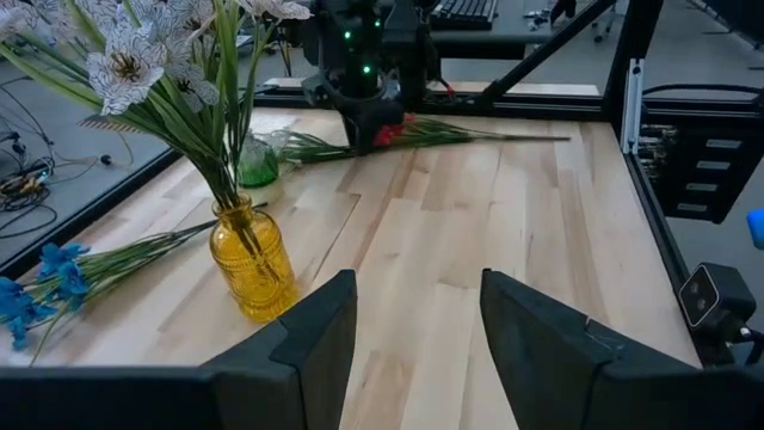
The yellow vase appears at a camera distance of 33.9 centimetres.
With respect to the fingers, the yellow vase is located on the left.
